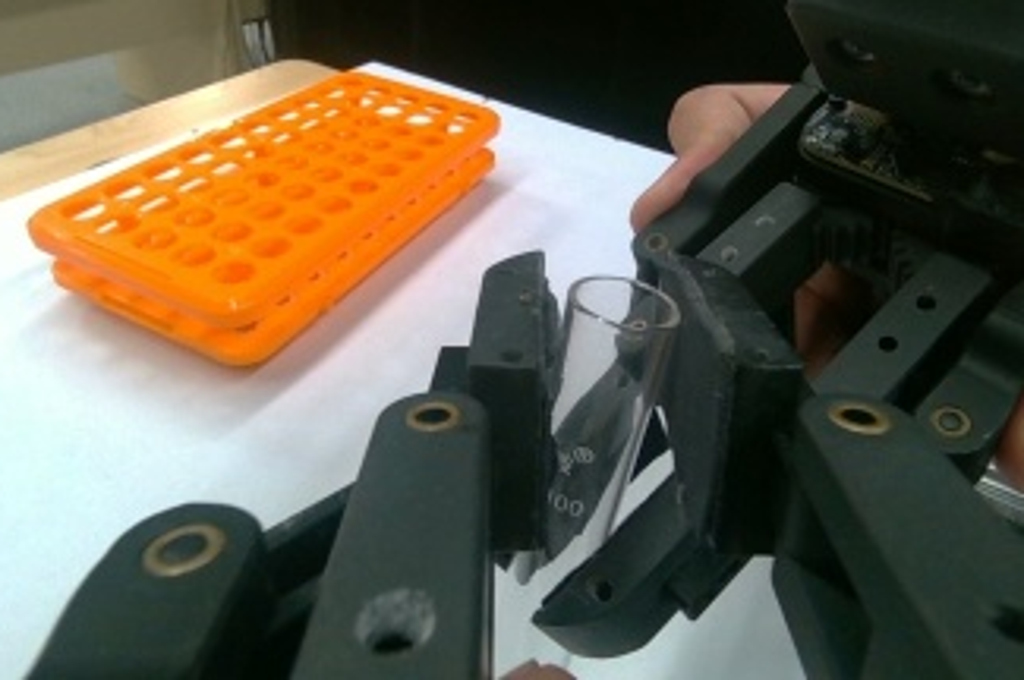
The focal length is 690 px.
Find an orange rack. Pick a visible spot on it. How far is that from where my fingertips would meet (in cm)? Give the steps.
Where the fingertips would meet: at (592, 314), depth ≈ 11.2 cm
Orange rack: at (215, 243), depth ≈ 30.0 cm
Forward = object depth - fingertip depth = 30.0 - 11.2 = 18.8 cm
Right of the fingertips ≈ -14.9 cm
Down from the fingertips ≈ -2.8 cm
Straight-line distance = √(forward² + right² + down²) = √(18.8² + (-14.9)² + (-2.8)²) = 24.2 cm
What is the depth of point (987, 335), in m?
0.103
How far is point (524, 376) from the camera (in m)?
0.078
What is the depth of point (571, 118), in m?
1.235
